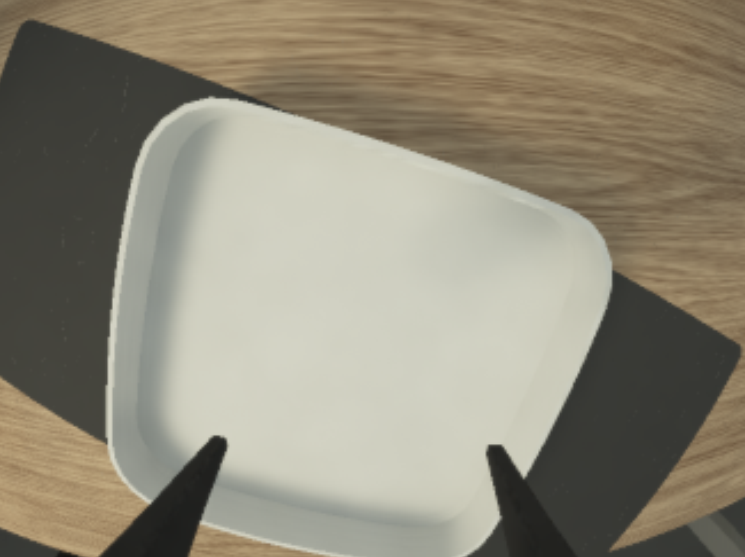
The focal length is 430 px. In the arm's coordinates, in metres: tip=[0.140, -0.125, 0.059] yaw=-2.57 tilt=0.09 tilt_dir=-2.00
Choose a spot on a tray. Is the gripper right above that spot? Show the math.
Tray: at (340, 331)
Where the gripper would land: (353, 336)
Gap right in the picture ≈ -0.008 m
Gap up in the picture ≈ 0.003 m
Picture right, in the arm's axes = (cos(yaw), sin(yaw)) = (cos(-2.57), sin(-2.57)) = (-0.841, -0.541)
Picture up, in the arm's axes = (-sin(yaw), cos(yaw)) = (0.541, -0.841)
Move = gap right × picture right + gap up × picture up = -0.008 × (-0.841, -0.541) + 0.003 × (0.541, -0.841) = (0.008, 0.002) m
Goal = tip + move = (0.140, -0.125) + (0.008, 0.002) = (0.148, -0.123) m
Distance to move = √(0.008² + 0.002²) = 0.008 m
Lined up (within 0.02 m)? 0.008 < 0.02, so yes
